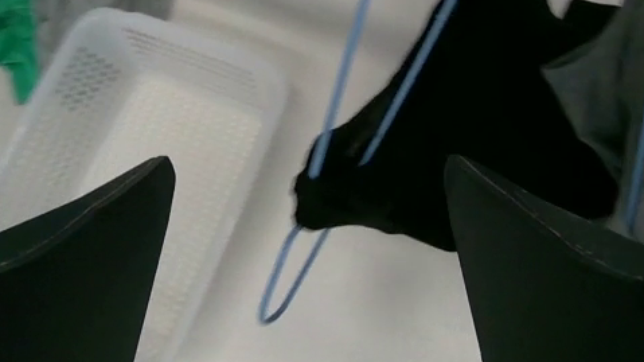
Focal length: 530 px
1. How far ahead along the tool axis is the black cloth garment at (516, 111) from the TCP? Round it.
10 in.
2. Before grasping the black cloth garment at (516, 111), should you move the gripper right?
Yes.
